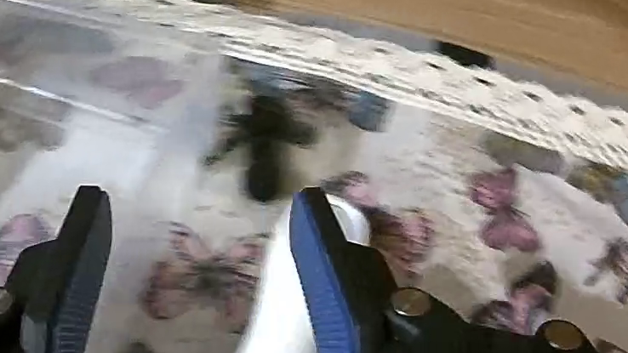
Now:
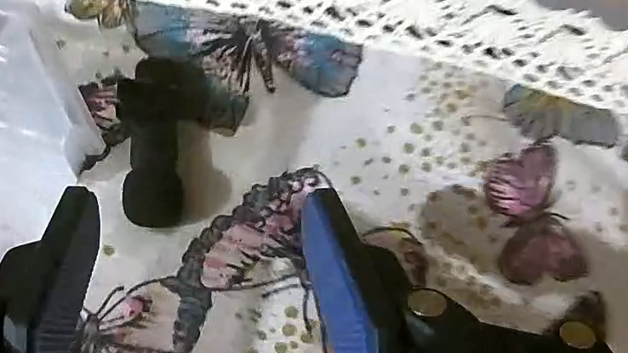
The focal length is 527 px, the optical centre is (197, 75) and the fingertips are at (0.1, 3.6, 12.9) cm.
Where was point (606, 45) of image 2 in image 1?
[555, 107]
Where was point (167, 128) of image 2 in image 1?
[264, 142]
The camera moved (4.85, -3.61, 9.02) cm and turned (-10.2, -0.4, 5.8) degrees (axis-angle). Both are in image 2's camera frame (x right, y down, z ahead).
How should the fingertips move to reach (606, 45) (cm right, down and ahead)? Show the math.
Match in image 1: (555, 107)
Lens distortion: too large to triangulate
Depth ~ 16.0 cm
Right of the camera ~ 16.0 cm
Down from the camera ~ -1.2 cm
Offset = (right, down, depth) - fingertips = (16.0, -1.2, 16.0) - (0.1, 3.6, 12.9) = (15.9, -4.8, 3.1) cm
Between the fingers? no
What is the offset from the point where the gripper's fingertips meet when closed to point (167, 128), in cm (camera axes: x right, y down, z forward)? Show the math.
Match in image 1: (264, 142)
Lens distortion: small
Without the rotation = (264, 142) rotated by (10.2, 0.4, -5.8) degrees = (269, 41)
Parallax in x = 269 - 167 = 102 px
Pixels from centre = 269 - 197 = 72 px
Depth = (focal length * move right - pixels from centre * move ahead) / parallax = (527 * 4.85 - 72 * 9.02) / 102 = (2555.95 - 649.44) / 102 = 1906.51 / 102 = 18.7 cm
Right of the camera = (x - centre x) * depth / focal length = (167 - 197) * 18.7 / 527 = -1.1 cm
Down from the camera = (y - centre y) * depth / focal length = (128 - 75) * 18.7 / 527 = 1.9 cm
Offset = (right, down, depth) - fingertips = (-1.1, 1.9, 18.7) - (0.1, 3.6, 12.9) = (-1.2, -1.7, 5.8) cm
Between the fingers? no
